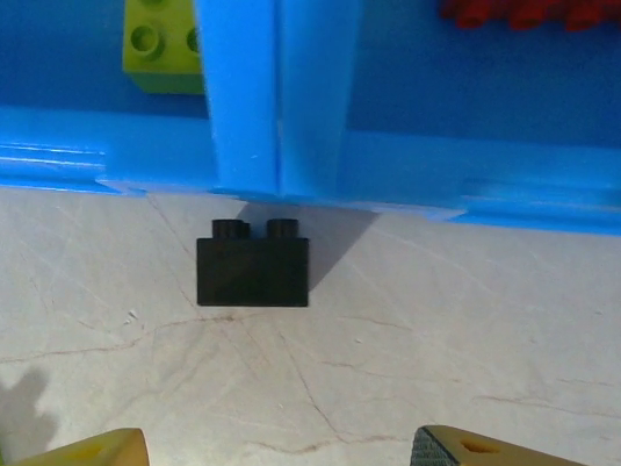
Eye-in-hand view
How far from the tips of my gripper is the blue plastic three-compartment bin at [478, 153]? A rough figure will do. 8 cm.
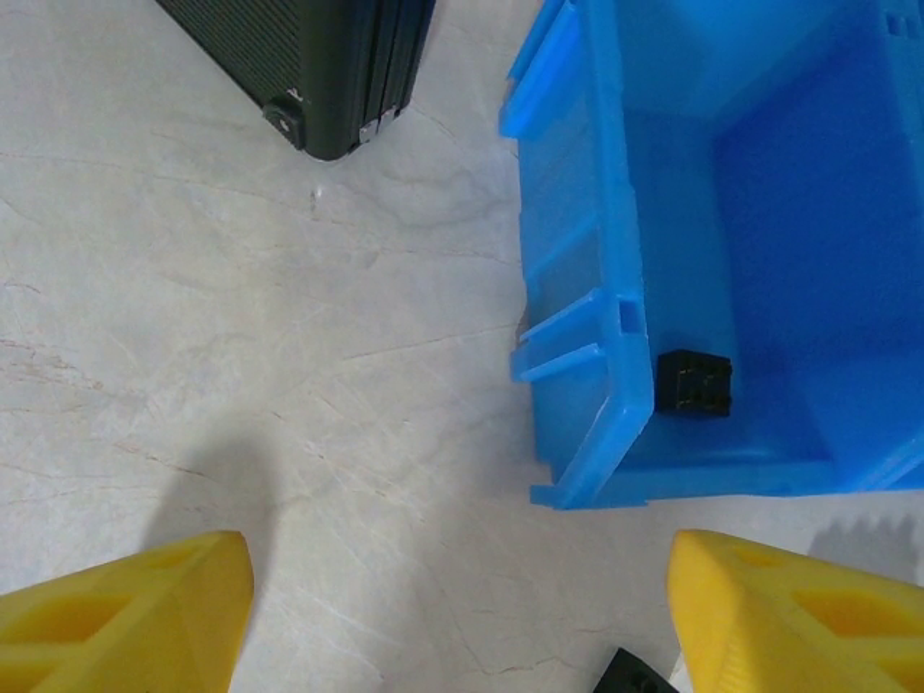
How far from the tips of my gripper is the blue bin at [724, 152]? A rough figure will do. 34 cm.
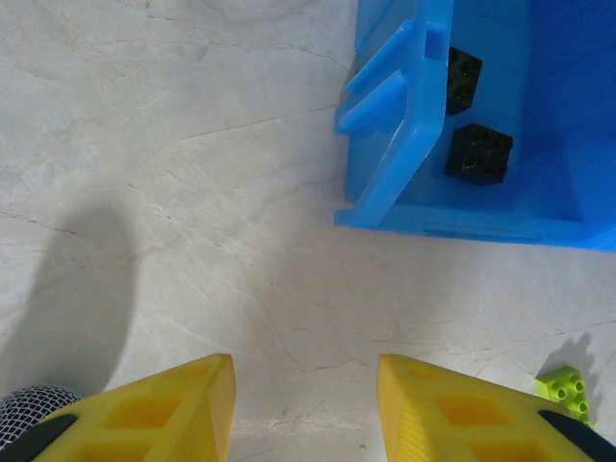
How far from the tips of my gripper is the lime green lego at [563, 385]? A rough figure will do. 27 cm.
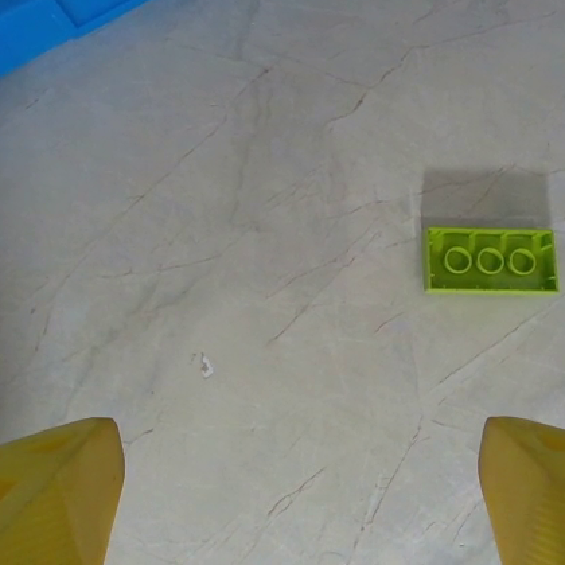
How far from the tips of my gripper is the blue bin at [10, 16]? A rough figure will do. 23 cm.
